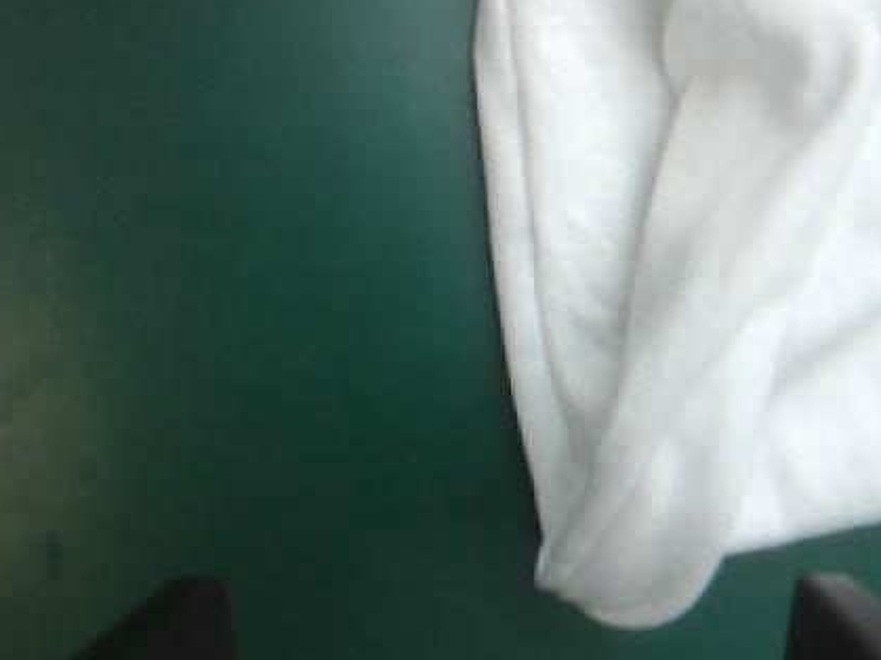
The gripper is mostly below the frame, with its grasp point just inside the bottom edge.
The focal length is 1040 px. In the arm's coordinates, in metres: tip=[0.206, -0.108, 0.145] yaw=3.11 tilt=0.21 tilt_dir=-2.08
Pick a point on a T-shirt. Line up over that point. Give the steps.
T-shirt: at (623, 581)
Spot straight below the gripper: (479, 491)
Gap right in the image: about 0.021 m
Gap up in the image: about -0.009 m
Image right, in the arm's axes = (cos(yaw), sin(yaw)) = (cos(3.11), sin(3.11)) = (-1.000, 0.032)
Image up, in the arm's axes = (-sin(yaw), cos(yaw)) = (-0.032, -1.000)
Move = gap right * image right + gap up * image up = 0.021 * (-1.000, 0.032) + (-0.009) * (-0.032, -1.000) = (-0.021, 0.010) m
Goal = tip + move = (0.206, -0.108) + (-0.021, 0.010) = (0.185, -0.098) m
Distance to move = sqrt((-0.021)^2 + 0.010^2) = 0.023 m
Lined up already (within 0.02 m)? 0.023 >= 0.02, so no
